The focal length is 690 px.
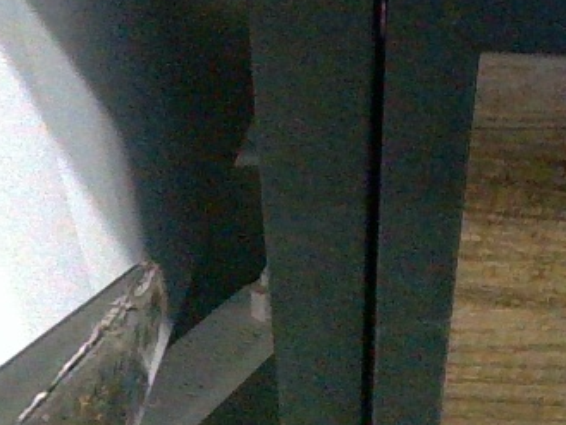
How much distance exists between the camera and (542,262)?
0.215 m

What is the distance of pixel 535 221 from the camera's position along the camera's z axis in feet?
0.672

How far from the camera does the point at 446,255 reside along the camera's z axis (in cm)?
21.4

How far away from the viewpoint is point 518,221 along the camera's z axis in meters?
0.206

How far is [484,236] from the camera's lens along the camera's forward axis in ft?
0.691

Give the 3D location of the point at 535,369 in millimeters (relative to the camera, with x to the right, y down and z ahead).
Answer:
(92, 57, 246)

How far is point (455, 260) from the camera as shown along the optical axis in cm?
21.5

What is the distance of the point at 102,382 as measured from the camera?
0.088m

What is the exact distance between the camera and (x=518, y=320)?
0.232 meters

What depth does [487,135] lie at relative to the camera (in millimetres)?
185
